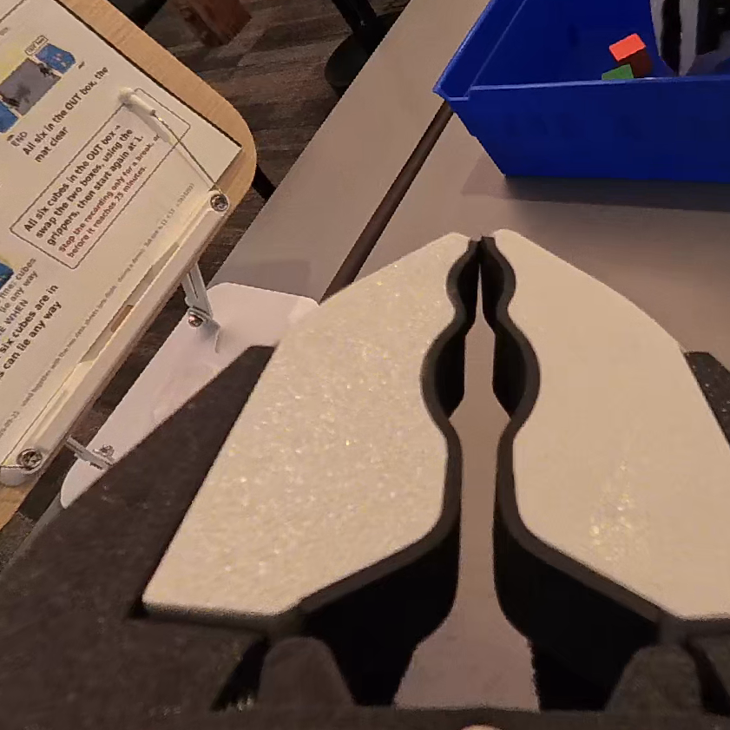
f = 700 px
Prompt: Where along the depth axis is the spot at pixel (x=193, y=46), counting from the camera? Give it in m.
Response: ~3.322 m

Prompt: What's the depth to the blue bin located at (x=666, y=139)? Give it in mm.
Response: ~423 mm

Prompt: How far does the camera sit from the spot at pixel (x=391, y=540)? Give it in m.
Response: ~0.073 m

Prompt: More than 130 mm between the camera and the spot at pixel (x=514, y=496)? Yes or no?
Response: no

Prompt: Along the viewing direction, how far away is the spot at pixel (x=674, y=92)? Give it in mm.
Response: ~379 mm

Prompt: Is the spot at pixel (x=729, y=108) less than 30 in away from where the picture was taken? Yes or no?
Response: yes

